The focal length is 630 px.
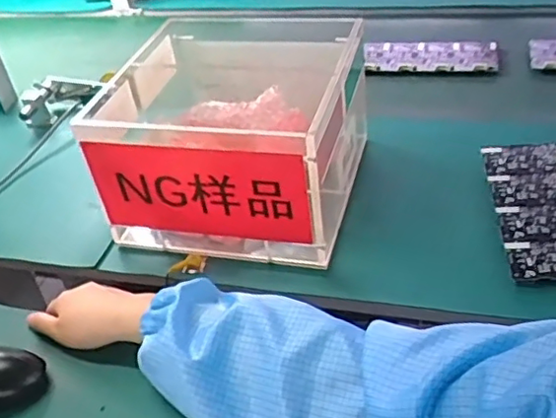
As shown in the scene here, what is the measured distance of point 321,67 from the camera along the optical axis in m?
0.793

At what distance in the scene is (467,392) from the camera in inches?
14.74

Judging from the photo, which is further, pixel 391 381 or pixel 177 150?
pixel 177 150

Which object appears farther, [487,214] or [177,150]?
[487,214]

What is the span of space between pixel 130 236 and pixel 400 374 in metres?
0.399

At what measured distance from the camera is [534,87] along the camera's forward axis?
2.899 ft

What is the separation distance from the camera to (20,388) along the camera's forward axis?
0.537 metres

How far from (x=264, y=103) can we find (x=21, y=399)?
0.402 metres

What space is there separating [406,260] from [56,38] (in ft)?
3.323

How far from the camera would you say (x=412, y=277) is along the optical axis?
630mm

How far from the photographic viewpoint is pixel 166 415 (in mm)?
502

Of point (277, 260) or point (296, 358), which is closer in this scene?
point (296, 358)

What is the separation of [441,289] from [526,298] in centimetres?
8.0

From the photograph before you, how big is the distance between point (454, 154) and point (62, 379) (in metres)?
0.511

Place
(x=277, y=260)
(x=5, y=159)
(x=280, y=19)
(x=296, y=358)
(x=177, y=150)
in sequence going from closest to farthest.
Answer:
(x=296, y=358)
(x=177, y=150)
(x=277, y=260)
(x=5, y=159)
(x=280, y=19)

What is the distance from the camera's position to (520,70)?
927mm

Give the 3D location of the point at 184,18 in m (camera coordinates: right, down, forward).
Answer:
(-0.194, -0.397, 1.321)

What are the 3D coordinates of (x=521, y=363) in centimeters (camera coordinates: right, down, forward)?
(13.8, 8.8, 35.5)

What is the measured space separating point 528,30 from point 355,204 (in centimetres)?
49.7

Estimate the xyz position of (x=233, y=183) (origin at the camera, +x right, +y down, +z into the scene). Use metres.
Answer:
(-0.044, -0.025, 0.620)

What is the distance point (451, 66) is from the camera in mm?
966

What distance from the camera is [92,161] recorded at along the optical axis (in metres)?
0.653

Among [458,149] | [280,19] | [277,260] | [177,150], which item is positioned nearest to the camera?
[177,150]
